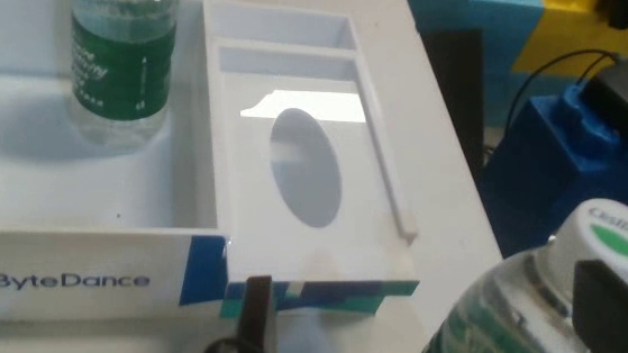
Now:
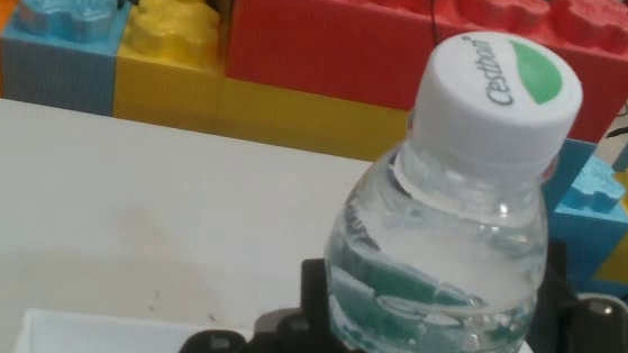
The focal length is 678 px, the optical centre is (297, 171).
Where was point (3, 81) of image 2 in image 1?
out of view
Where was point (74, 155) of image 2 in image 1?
out of view
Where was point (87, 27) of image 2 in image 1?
out of view
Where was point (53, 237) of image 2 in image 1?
out of view
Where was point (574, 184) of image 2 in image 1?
out of view
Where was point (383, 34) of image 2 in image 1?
out of view
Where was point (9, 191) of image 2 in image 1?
out of view
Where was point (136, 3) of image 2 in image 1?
out of view
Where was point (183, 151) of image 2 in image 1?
out of view
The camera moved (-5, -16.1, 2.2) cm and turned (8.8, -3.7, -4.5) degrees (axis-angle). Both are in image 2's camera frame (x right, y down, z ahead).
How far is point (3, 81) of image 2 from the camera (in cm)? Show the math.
In image 1: out of view, so can't triangulate
Depth ~ 95.9 cm
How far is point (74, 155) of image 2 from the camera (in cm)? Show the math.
In image 1: out of view, so can't triangulate
Depth ~ 63.7 cm
